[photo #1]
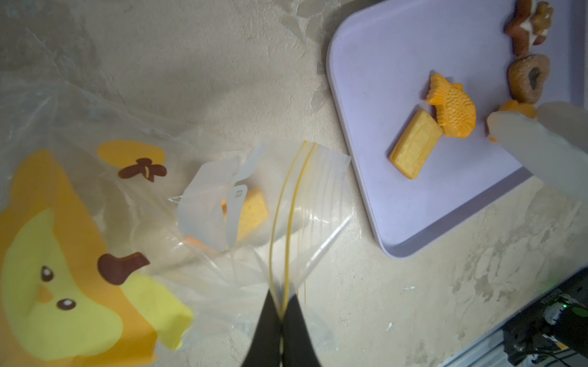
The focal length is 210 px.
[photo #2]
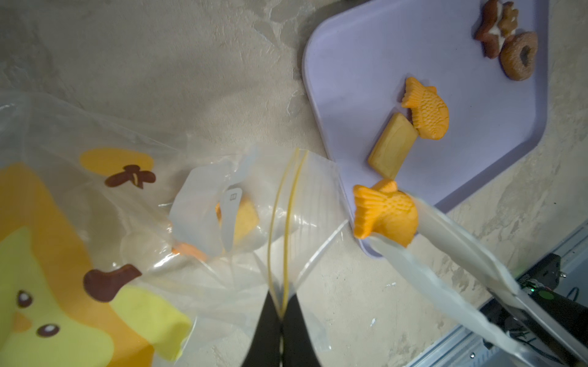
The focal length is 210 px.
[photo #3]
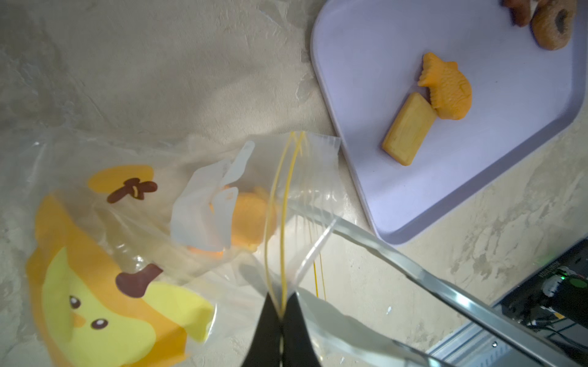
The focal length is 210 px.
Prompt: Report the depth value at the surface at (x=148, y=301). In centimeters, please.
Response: 16.1

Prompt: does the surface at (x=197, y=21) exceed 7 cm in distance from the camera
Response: Yes

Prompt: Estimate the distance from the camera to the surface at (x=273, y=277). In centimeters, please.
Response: 9.2

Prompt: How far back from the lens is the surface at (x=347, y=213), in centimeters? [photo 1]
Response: 19.9

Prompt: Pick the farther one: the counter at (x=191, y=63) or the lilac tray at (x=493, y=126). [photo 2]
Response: lilac tray

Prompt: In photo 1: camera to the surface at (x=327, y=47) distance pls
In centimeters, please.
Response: 16.9

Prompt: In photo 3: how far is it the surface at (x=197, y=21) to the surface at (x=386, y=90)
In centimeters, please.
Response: 15.8

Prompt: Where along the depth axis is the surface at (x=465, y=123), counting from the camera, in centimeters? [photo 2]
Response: 23.4

